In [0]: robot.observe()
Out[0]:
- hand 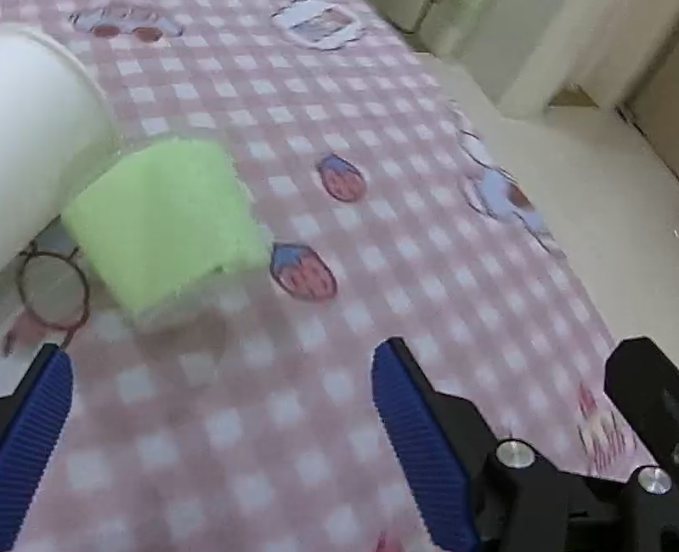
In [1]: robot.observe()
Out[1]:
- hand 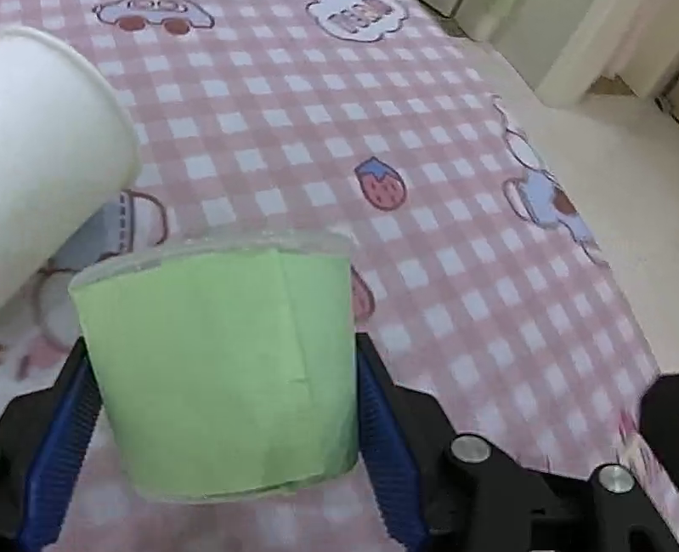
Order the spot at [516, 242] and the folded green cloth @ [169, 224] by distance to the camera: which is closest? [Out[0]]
The folded green cloth @ [169, 224].

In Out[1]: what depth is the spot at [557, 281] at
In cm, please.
About 26.3 cm.

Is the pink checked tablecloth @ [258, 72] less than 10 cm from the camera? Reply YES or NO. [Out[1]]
NO.

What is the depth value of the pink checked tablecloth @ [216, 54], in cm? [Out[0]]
About 28.4 cm.

